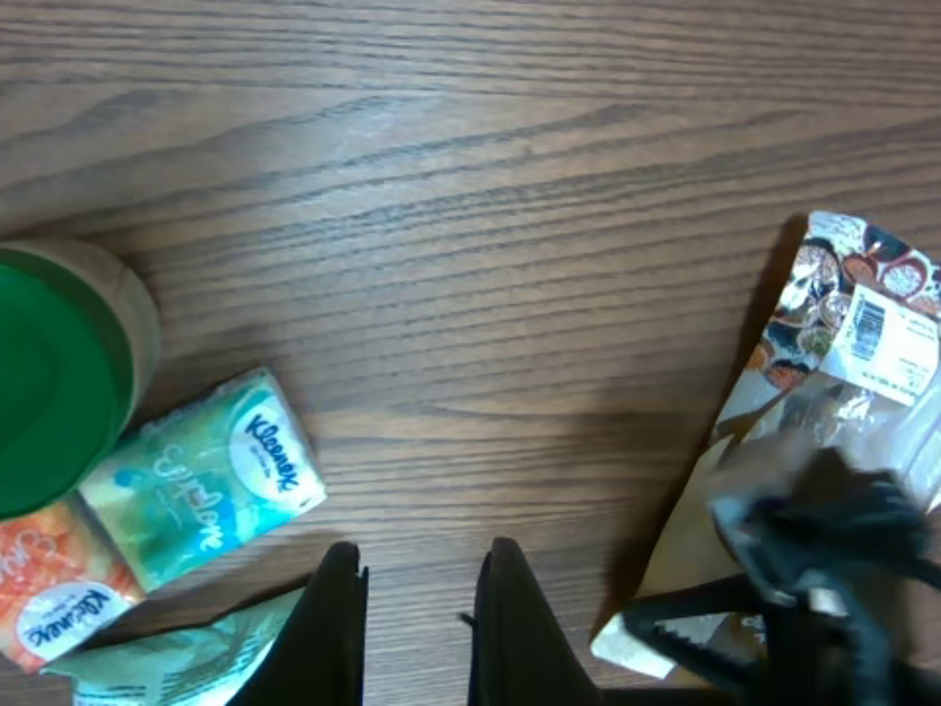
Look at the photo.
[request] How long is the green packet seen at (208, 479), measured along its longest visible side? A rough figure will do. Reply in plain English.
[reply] The physical length of the green packet seen at (208, 479) comes to roughly 8 cm.
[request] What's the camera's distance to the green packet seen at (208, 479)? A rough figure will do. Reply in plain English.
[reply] The distance from the camera to the green packet seen at (208, 479) is 22 cm.
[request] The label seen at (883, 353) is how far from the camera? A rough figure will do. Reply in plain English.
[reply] The range from the camera to the label seen at (883, 353) is 27 cm.
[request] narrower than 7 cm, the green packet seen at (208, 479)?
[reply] yes
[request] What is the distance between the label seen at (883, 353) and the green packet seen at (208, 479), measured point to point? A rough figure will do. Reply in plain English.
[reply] A string stretched from the label seen at (883, 353) to the green packet seen at (208, 479) would measure 28 cm.
